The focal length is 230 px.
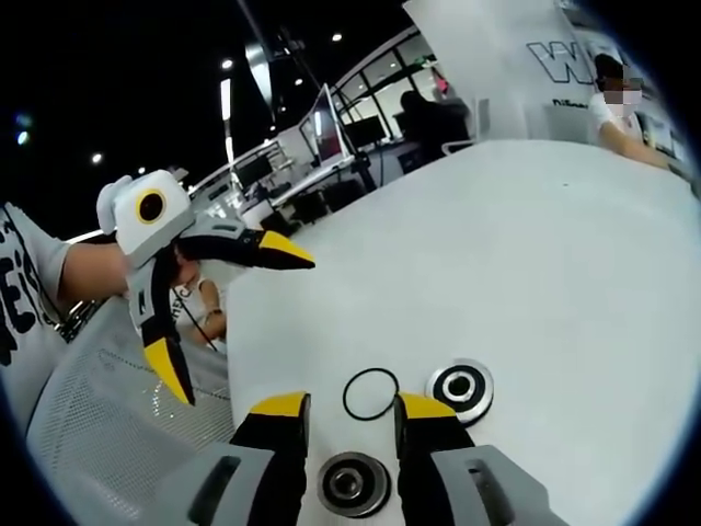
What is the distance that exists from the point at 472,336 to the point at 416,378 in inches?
2.10

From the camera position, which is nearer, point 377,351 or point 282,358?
point 377,351

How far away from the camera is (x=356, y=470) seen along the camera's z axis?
9.5 cm

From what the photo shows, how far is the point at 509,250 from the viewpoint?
0.692 ft

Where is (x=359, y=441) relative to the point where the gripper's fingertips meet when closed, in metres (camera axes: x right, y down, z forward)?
(0.001, 0.045, 0.001)

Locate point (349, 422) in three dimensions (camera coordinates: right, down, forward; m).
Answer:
(-0.002, 0.100, 0.142)

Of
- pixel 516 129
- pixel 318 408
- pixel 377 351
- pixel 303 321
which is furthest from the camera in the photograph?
pixel 516 129

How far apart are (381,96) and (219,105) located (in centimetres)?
245.9

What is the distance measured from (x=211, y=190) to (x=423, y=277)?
4.740m

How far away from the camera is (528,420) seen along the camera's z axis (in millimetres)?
88

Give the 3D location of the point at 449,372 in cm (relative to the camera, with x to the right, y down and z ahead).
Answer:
(5.9, 5.6, 12.4)

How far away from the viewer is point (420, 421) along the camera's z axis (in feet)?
0.223

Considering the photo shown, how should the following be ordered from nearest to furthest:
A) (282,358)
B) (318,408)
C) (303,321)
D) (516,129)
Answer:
(318,408), (282,358), (303,321), (516,129)

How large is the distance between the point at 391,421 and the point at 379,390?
0.028m

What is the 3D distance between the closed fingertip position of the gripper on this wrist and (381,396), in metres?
0.037

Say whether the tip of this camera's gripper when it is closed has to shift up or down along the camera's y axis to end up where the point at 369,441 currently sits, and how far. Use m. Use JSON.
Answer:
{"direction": "down", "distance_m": 0.043}

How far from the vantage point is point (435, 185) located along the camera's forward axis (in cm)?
47.6

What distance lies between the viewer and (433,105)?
160.8 centimetres

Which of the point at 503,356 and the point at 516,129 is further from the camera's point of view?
the point at 516,129

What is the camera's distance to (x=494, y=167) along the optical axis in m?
0.447

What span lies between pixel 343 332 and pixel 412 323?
0.068 metres

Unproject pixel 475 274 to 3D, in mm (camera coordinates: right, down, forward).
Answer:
(123, -6, 208)

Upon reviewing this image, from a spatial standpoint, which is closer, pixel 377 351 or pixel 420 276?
pixel 377 351

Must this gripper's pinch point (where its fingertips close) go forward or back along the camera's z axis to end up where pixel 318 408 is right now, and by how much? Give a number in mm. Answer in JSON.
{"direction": "forward", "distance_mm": 35}

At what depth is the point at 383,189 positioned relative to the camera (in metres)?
0.618

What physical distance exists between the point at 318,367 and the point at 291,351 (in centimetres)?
4.5

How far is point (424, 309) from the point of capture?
20.3cm
